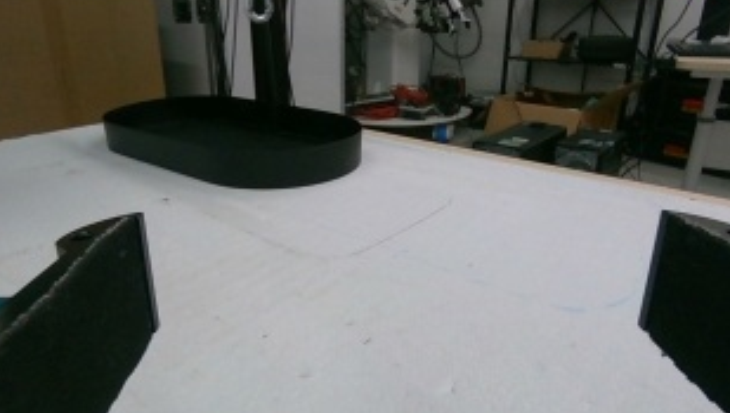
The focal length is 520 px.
Judging by depth only, is pixel (530, 374) nearer to the viewer than the post at (268, 41)? Answer yes or no.
Answer: Yes.
farther from camera: pixel (485, 149) or pixel (669, 116)?
Answer: Pixel (669, 116).
camera distance: pixel (598, 48) less than pixel (438, 74)? Answer yes or no.
Answer: Yes.
Estimate how far from the lens pixel (416, 102) is. Use m.
Answer: ~3.37 meters.
